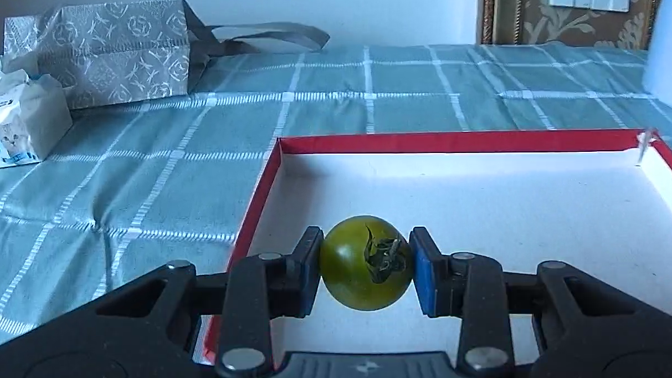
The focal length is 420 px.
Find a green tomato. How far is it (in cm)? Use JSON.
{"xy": [365, 262], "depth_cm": 12.6}
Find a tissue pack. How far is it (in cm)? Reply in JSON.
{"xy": [15, 129], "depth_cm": 31.5}
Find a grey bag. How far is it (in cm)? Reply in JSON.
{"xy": [144, 49], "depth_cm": 44.4}
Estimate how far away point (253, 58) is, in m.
0.562
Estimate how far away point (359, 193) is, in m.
0.297
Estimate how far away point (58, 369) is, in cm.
4.6
